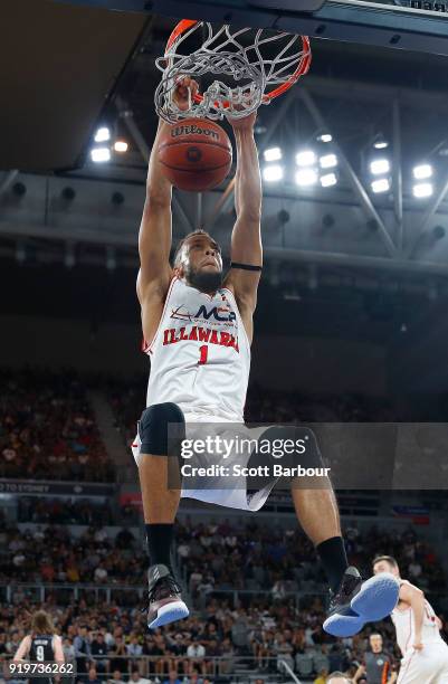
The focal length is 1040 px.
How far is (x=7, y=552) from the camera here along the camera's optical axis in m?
20.3

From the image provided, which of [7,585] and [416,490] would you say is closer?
[7,585]

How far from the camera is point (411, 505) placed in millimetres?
25625

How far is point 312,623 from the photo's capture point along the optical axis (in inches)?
766

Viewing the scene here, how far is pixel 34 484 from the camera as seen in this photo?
22109mm

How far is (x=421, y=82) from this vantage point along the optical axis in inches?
838

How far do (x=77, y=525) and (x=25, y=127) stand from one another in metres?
9.83

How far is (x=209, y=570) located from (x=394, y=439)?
6606 millimetres

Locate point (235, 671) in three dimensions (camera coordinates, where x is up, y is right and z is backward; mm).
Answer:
(-5517, 187, -17375)

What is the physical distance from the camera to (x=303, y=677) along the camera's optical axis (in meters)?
16.9

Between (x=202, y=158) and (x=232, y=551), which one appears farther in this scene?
(x=232, y=551)

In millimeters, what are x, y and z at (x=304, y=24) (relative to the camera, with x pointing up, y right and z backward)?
(1673, 423, -5453)

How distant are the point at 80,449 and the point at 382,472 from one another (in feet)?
39.0

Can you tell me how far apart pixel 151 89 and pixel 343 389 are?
38.7 ft

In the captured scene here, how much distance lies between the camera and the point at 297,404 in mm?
28219

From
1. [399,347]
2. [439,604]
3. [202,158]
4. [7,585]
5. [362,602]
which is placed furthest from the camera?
[399,347]

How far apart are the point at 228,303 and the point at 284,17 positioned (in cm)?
162

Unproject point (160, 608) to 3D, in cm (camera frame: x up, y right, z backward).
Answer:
(-133, -32, -518)

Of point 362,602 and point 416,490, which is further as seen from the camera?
point 416,490

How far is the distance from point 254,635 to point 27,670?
8879 millimetres

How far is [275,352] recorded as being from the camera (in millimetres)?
30078

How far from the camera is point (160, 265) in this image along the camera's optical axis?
5.98 metres

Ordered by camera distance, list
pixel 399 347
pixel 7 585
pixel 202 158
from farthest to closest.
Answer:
pixel 399 347, pixel 7 585, pixel 202 158
